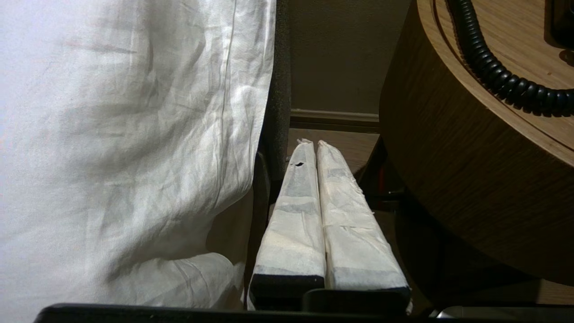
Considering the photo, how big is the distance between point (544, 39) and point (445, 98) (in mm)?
98

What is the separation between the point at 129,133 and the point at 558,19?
335 mm

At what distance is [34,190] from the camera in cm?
12.9

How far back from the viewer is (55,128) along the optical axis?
0.14 m

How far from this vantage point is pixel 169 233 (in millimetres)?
173

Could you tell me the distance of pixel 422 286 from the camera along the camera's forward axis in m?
0.69

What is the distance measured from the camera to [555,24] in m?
0.24

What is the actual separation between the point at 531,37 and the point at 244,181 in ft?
0.88

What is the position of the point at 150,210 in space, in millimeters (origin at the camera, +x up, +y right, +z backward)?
(-26, -77, -162)

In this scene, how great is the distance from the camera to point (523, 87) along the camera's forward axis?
0.20 m

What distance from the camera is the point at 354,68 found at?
714 millimetres

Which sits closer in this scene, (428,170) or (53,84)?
(53,84)

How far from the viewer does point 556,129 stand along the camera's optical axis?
7.67 inches

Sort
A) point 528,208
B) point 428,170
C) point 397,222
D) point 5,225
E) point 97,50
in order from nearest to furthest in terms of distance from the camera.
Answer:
point 5,225 → point 97,50 → point 528,208 → point 428,170 → point 397,222

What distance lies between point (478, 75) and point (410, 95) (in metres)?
0.07

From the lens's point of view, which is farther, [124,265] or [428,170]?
[428,170]

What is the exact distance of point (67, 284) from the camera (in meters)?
0.13

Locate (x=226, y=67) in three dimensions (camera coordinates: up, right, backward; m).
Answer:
(0.076, -0.049, -0.229)

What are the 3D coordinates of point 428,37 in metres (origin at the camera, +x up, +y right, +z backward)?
(0.107, 0.117, -0.242)

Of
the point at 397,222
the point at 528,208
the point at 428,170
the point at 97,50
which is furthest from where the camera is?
the point at 397,222

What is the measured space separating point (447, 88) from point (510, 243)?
157mm

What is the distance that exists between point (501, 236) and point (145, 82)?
31.7cm

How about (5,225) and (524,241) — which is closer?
(5,225)
